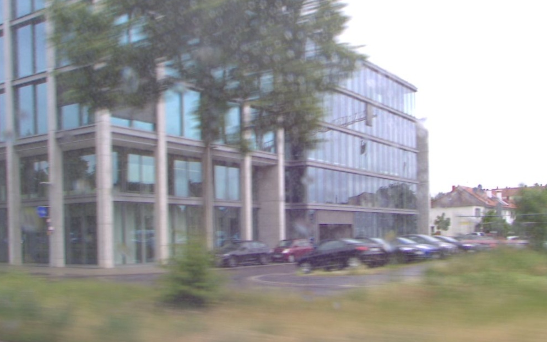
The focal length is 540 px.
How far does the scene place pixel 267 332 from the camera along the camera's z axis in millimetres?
6919

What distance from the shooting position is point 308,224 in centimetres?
4474

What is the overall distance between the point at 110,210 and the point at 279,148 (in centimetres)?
1611

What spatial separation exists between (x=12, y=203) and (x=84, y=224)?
4.73 metres

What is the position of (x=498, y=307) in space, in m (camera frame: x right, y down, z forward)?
(3.97, 2.30, 9.28)

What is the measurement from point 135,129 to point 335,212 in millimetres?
22206

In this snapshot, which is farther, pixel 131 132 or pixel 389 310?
pixel 131 132

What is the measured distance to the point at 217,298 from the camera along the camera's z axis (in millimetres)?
10733

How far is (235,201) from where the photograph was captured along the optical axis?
40066 millimetres

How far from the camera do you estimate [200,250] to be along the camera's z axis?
34.6 ft

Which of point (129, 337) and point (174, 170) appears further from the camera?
point (174, 170)

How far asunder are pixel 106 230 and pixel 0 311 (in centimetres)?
2097

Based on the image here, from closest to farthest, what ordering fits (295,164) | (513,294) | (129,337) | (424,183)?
1. (129,337)
2. (513,294)
3. (295,164)
4. (424,183)

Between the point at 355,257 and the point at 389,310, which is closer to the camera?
the point at 389,310

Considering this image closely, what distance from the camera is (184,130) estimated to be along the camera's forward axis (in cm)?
3451

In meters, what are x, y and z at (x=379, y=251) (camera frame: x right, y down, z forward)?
(4.45, 3.22, 22.41)

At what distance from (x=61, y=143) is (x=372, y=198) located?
3179 centimetres

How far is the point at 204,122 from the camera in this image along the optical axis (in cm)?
1287

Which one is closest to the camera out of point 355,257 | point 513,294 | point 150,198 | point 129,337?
point 129,337

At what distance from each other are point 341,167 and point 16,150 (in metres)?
26.9

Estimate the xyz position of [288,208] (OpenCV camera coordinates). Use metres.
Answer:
(1.28, 3.06, 45.19)

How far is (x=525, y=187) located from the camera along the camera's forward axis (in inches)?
1231

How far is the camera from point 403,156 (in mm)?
60619
